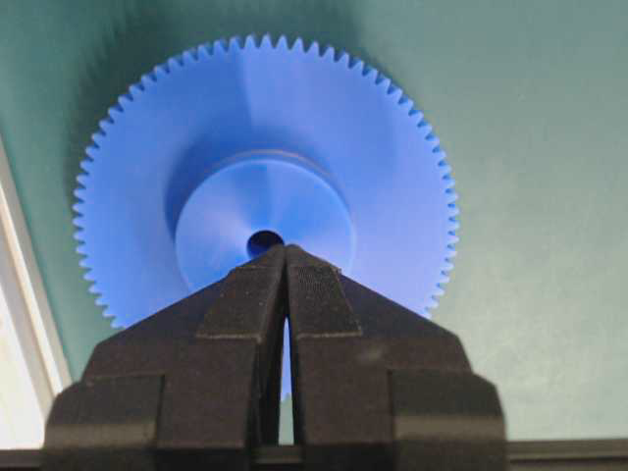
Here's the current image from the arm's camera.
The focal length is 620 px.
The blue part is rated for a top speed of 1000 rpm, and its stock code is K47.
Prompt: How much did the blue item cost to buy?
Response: Can't tell from the photo.

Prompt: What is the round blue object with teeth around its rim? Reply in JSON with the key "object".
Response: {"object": "gear"}

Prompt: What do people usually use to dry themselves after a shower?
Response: A towel

Prompt: Is the spot at x=266, y=187 less than 30 cm from the camera? (Y/N)
Response: Y

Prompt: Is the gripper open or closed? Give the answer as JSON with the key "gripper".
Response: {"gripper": "closed"}

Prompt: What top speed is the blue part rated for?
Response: The blue part is rated for a top speed of 1000 rpm.

